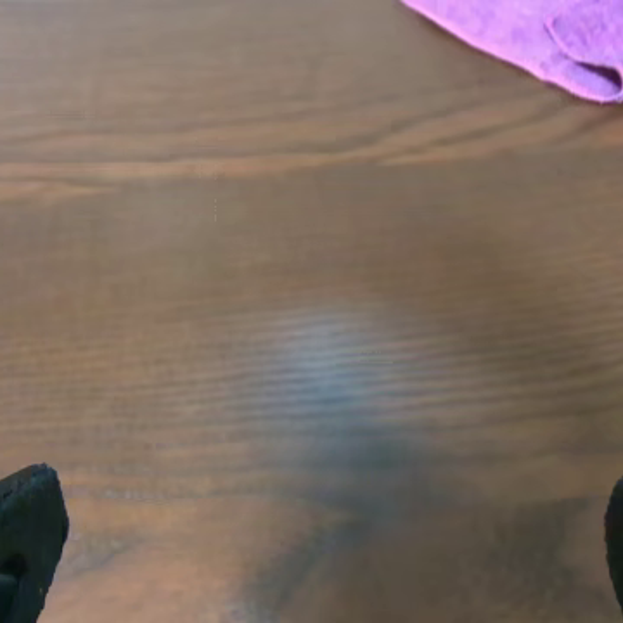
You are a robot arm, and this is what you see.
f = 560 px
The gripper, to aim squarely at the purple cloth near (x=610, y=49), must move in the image up.
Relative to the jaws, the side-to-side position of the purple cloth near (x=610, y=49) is 16 cm right.
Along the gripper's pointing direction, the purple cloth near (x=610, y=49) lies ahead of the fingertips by 29 cm.
